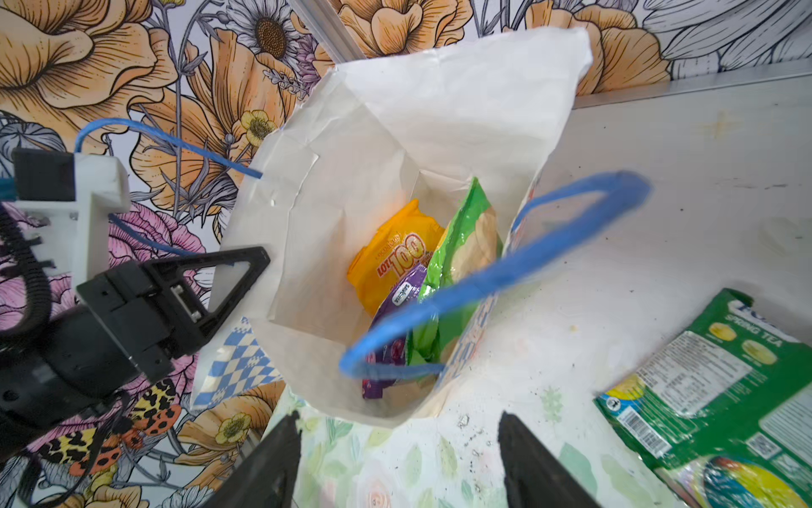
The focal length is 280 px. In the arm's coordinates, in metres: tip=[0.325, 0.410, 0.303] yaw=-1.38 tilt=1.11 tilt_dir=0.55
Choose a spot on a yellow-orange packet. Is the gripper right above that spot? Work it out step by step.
Yellow-orange packet: at (404, 242)
Going straight down, the gripper lands at: (555, 439)
Gap right in the picture ≈ -0.083 m
Gap up in the picture ≈ 0.182 m
Picture right, in the arm's axes = (cos(yaw), sin(yaw)) = (cos(-1.38), sin(-1.38)) = (0.190, -0.982)
Picture up, in the arm's axes = (-sin(yaw), cos(yaw)) = (0.982, 0.190)
Move = gap right × picture right + gap up × picture up = -0.083 × (0.190, -0.982) + 0.182 × (0.982, 0.190) = (0.163, 0.116) m
Target = tip + move = (0.325, 0.410) + (0.163, 0.116) = (0.488, 0.526) m
Distance to move = √(0.163² + 0.116²) = 0.200 m
Lined up (within 0.02 m)? 0.200 ≥ 0.02, so no
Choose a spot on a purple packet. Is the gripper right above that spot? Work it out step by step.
Purple packet: at (401, 297)
Going straight down, the gripper lands at: (555, 439)
Gap right in the picture ≈ -0.075 m
Gap up in the picture ≈ 0.109 m
Picture right, in the arm's axes = (cos(yaw), sin(yaw)) = (cos(-1.38), sin(-1.38)) = (0.190, -0.982)
Picture up, in the arm's axes = (-sin(yaw), cos(yaw)) = (0.982, 0.190)
Move = gap right × picture right + gap up × picture up = -0.075 × (0.190, -0.982) + 0.109 × (0.982, 0.190) = (0.093, 0.094) m
Target = tip + move = (0.325, 0.410) + (0.093, 0.094) = (0.418, 0.504) m
Distance to move = √(0.093² + 0.094²) = 0.132 m
Lined up (within 0.02 m)? 0.132 ≥ 0.02, so no
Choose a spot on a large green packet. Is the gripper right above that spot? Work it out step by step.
Large green packet: at (711, 411)
Going straight down, the gripper lands at: (555, 439)
Gap right in the picture ≈ 0.123 m
Gap up in the picture ≈ 0.017 m
Picture right, in the arm's axes = (cos(yaw), sin(yaw)) = (cos(-1.38), sin(-1.38)) = (0.190, -0.982)
Picture up, in the arm's axes = (-sin(yaw), cos(yaw)) = (0.982, 0.190)
Move = gap right × picture right + gap up × picture up = 0.123 × (0.190, -0.982) + 0.017 × (0.982, 0.190) = (0.040, -0.118) m
Target = tip + move = (0.325, 0.410) + (0.040, -0.118) = (0.365, 0.292) m
Distance to move = √(0.040² + (-0.118)²) = 0.125 m
Lined up (within 0.02 m)? 0.125 ≥ 0.02, so no
